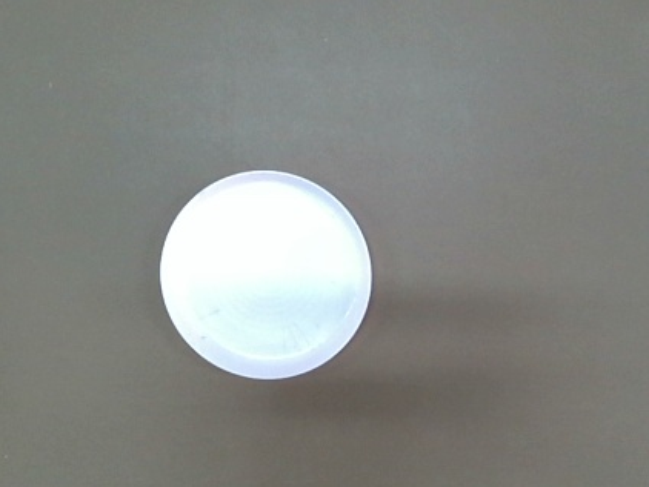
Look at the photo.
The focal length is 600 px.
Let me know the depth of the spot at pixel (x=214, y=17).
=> ~525 millimeters
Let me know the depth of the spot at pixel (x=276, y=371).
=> ~537 millimeters
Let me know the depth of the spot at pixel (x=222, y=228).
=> ~533 millimeters
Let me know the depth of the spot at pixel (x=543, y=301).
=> ~535 millimeters
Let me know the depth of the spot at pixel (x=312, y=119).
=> ~529 millimeters
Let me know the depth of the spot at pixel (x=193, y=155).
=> ~535 millimeters
